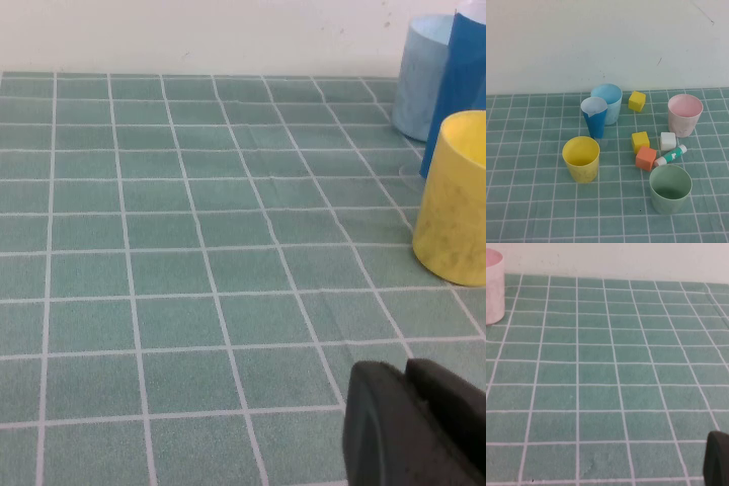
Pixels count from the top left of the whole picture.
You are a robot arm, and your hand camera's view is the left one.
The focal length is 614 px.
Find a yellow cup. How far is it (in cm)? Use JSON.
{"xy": [454, 212], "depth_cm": 37.3}
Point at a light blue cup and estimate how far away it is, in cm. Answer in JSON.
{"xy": [420, 79], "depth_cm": 51.4}
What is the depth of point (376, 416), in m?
0.095
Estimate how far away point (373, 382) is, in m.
0.104
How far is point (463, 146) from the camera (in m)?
0.404
